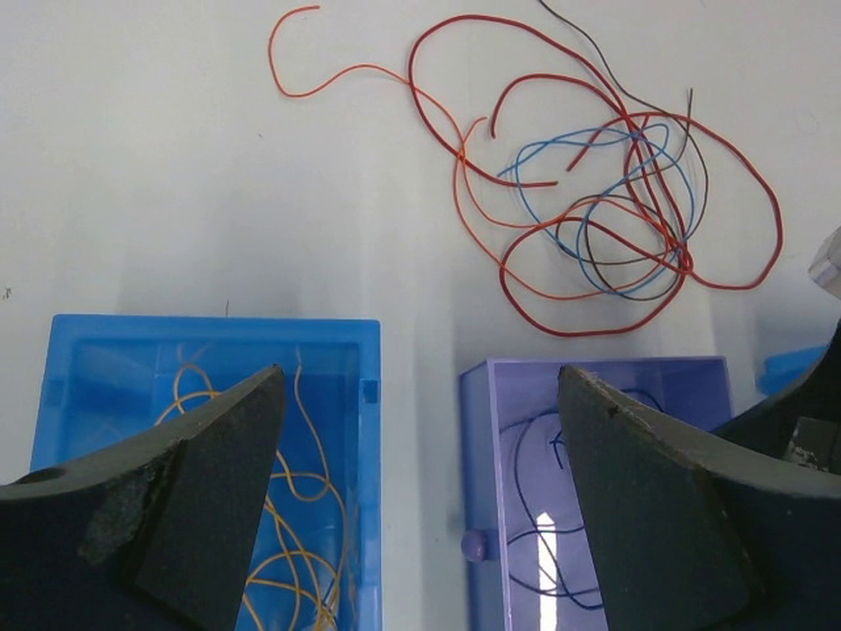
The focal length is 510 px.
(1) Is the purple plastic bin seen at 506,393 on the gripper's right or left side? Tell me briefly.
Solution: right
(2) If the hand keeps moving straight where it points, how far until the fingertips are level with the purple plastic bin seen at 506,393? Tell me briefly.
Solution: Still 116 mm.
